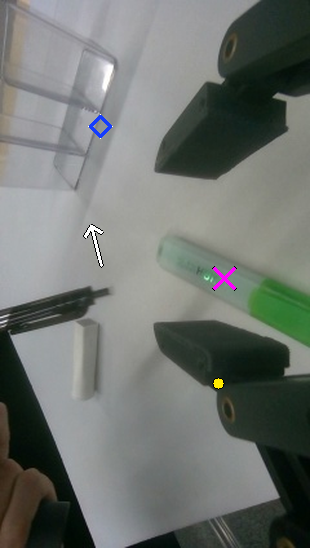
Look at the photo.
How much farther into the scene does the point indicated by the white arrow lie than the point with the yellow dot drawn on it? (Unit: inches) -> Roughly 8.7in farther from the camera.
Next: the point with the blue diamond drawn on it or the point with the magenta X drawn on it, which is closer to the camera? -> The point with the magenta X drawn on it is closer to the camera.
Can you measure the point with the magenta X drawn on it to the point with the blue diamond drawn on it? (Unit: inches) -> My estimate is 7.4in.
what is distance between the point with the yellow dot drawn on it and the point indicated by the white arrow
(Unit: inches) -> Best guess: 9.7in.
